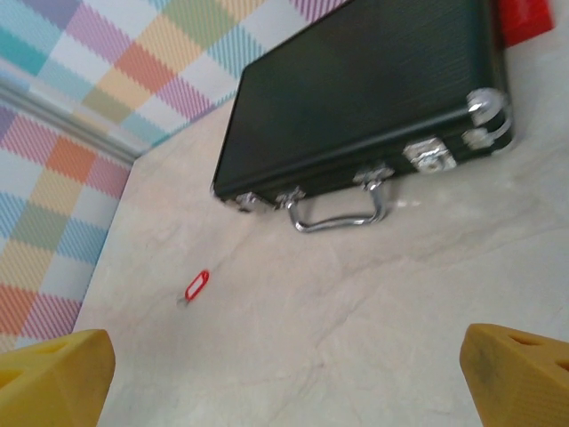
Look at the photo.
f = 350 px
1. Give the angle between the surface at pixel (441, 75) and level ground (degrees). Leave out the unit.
0
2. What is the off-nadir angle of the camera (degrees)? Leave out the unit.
50
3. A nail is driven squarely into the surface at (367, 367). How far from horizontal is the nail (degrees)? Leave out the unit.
90
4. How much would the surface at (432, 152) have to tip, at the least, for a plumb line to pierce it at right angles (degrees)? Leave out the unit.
84
